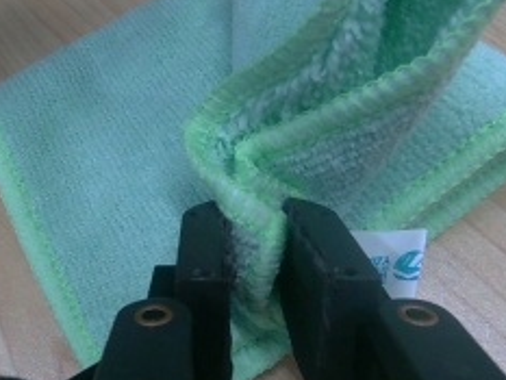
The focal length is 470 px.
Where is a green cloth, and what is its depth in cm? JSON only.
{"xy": [296, 79], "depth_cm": 9.3}
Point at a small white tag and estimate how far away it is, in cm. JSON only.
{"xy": [396, 248], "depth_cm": 9.3}
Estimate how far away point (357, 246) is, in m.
0.077
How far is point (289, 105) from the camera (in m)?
0.096
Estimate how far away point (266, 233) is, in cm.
8.9
